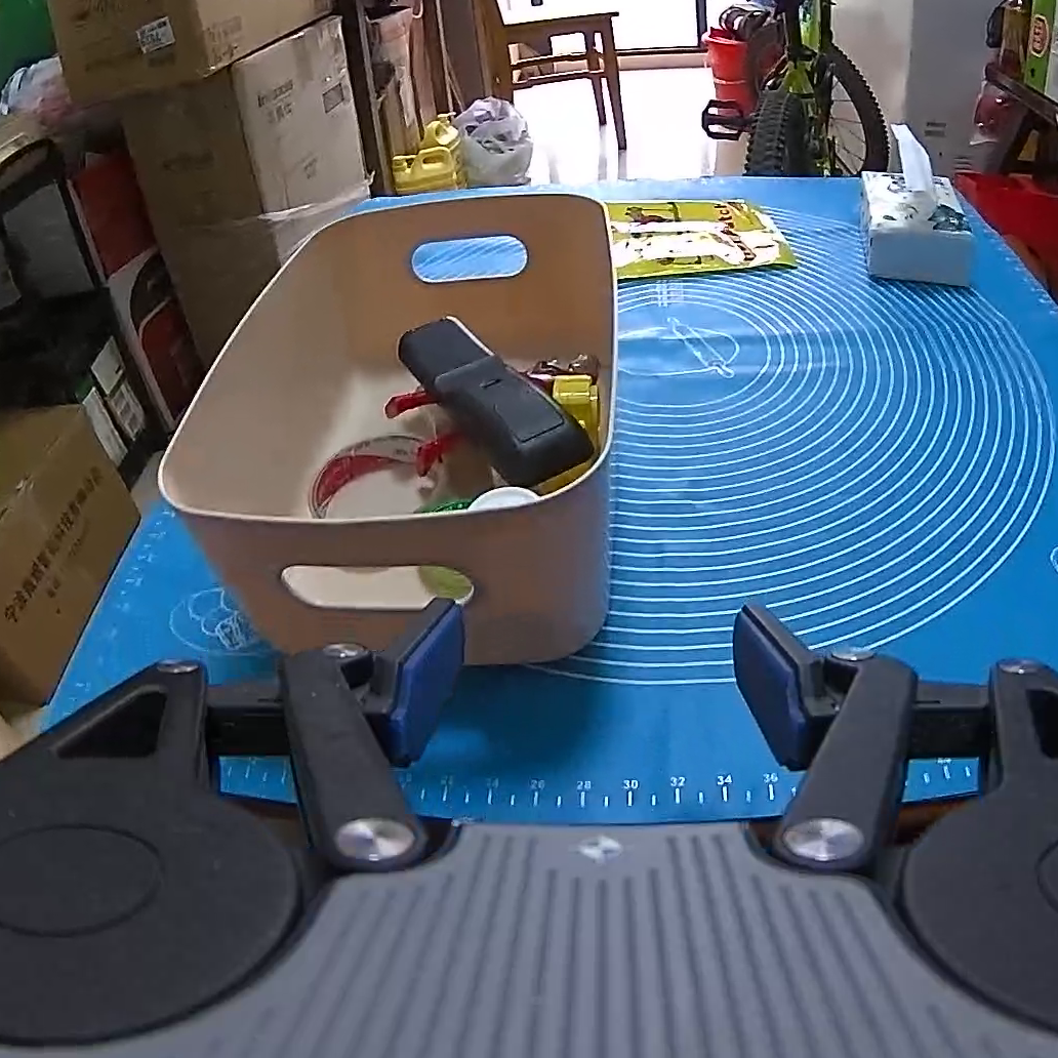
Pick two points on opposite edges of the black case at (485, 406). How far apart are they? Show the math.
Real size ≈ 4.4 cm
Opposite edges: (460, 429), (521, 374)
Size in the image = √((521 − 460)² + (429 − 374)²) = 82 px
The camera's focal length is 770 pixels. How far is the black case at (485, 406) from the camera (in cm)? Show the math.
Distance = focal length × real size ÷ size in the image = 770 × 4.4 ÷ 82 = 41.3 cm
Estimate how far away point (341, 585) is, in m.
0.336
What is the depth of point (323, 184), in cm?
125.6
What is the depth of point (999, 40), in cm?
130.1
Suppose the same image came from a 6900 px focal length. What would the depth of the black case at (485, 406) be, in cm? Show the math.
Distance = focal length × real size ÷ size in the image = 6900 × 4.4 ÷ 82 = 370.2 cm
